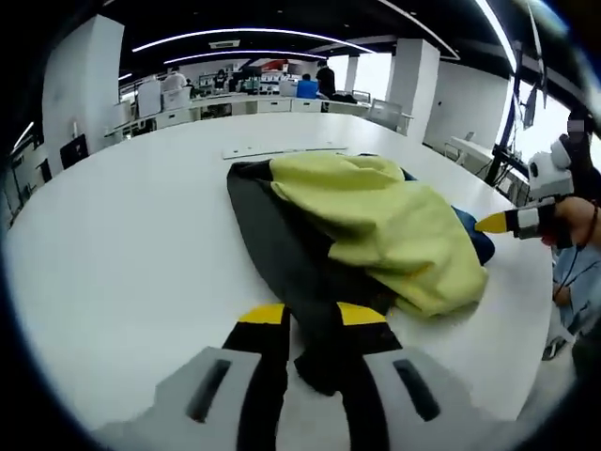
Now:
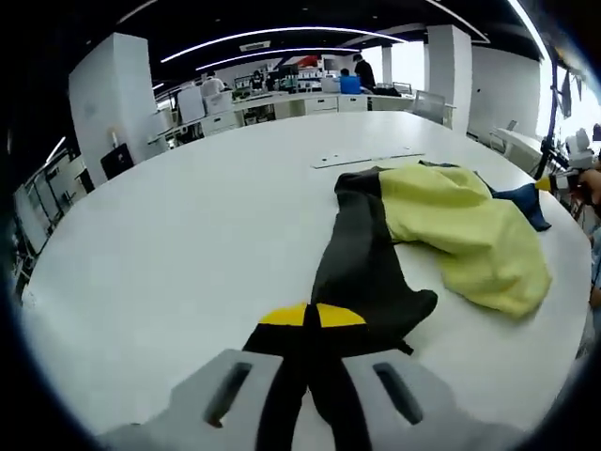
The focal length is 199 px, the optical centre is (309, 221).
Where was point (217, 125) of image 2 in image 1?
[171, 121]
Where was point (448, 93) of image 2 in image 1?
[407, 104]
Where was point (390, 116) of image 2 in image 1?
[331, 117]
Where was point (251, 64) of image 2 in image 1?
[217, 62]
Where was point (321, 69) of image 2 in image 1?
[285, 73]
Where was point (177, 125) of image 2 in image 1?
[134, 119]
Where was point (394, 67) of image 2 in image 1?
[359, 76]
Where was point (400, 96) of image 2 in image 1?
[356, 103]
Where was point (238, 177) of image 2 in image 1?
[157, 167]
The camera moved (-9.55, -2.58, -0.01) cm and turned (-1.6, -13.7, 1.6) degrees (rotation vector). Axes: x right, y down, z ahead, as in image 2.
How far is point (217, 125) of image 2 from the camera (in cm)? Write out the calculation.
Same point in image 1: (171, 121)
Lens distortion: too large to triangulate
Depth by eye ≈ 178.3 cm
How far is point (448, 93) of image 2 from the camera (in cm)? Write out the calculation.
Same point in image 1: (407, 104)
Lens distortion: too large to triangulate
Depth by eye ≈ 272.3 cm
